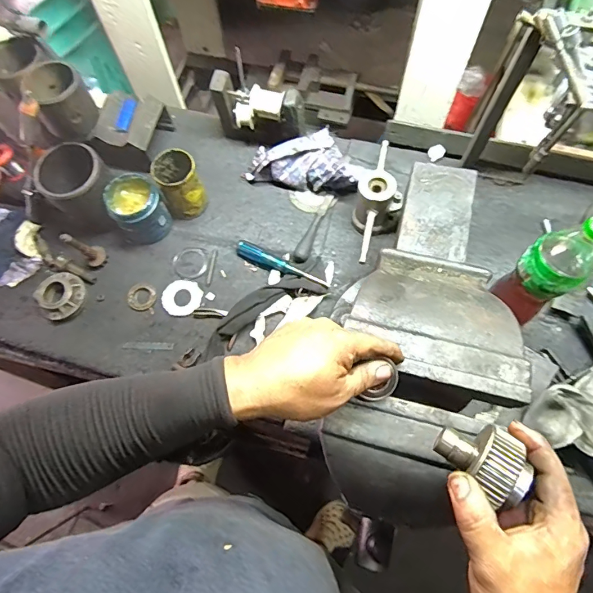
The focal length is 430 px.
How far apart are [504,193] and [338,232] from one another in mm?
334

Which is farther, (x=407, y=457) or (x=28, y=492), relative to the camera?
(x=407, y=457)

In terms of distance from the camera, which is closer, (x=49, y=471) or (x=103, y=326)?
(x=49, y=471)

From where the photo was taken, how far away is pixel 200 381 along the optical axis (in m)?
0.38

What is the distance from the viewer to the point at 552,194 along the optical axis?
821 millimetres

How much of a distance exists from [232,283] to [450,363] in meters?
0.45

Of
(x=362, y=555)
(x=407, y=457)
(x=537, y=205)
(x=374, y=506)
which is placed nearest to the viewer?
(x=407, y=457)

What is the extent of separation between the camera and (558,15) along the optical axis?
521 mm

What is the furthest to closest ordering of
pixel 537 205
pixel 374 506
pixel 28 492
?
pixel 537 205 → pixel 374 506 → pixel 28 492

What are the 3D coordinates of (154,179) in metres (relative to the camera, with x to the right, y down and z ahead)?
(-0.250, -0.205, 0.752)

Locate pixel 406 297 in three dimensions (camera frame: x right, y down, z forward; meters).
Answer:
(0.127, 0.002, 0.494)

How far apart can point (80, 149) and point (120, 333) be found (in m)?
0.33

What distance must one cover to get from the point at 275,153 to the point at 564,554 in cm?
71.2

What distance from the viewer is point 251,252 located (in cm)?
78.4

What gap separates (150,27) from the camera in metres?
0.91

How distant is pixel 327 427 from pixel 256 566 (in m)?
0.14

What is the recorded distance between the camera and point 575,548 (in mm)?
300

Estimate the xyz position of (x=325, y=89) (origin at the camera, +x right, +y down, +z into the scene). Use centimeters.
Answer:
(7.3, -52.3, 108.1)

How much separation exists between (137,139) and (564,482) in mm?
813

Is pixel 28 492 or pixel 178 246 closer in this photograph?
pixel 28 492

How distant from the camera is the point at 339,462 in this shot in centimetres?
43.4

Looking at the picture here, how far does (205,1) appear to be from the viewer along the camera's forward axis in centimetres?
114.8

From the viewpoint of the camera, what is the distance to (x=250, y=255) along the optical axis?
78.5 centimetres
